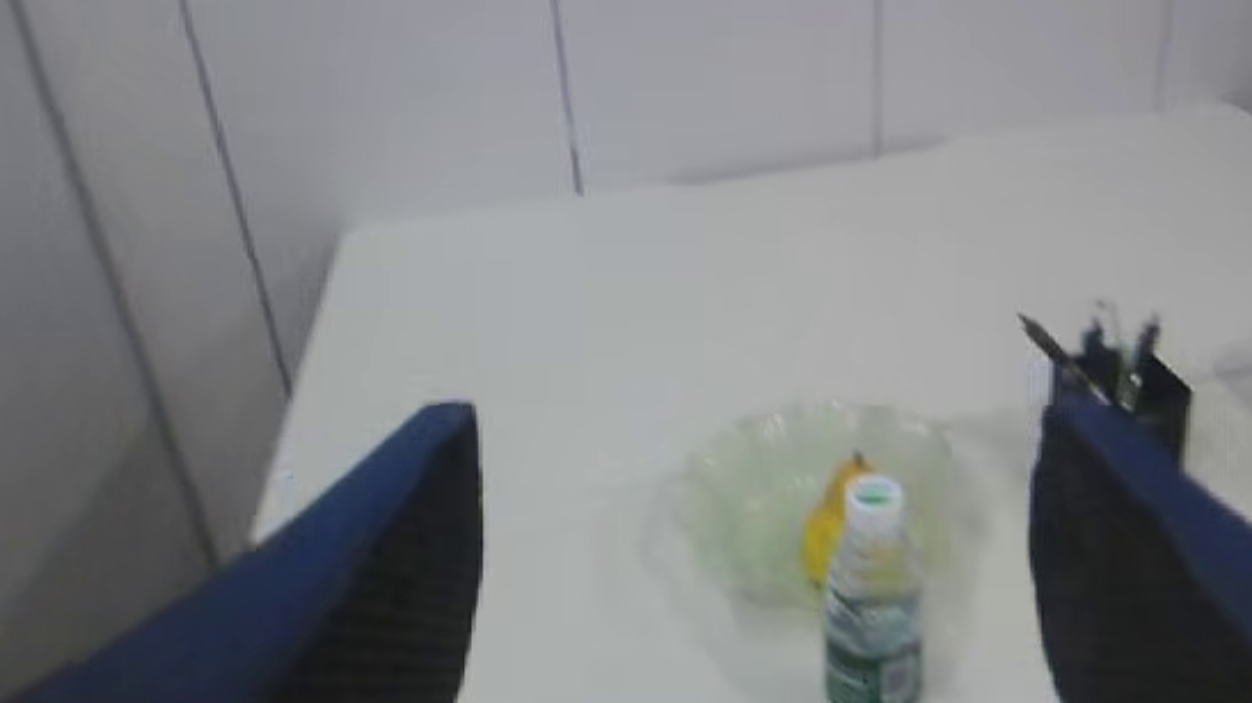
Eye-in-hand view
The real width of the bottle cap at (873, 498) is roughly 1.2 inches.
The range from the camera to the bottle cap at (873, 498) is 24.3 inches.
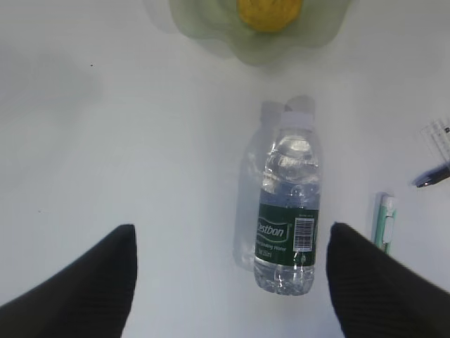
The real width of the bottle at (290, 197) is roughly 2.2 inches.
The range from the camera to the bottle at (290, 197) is 12.8 inches.
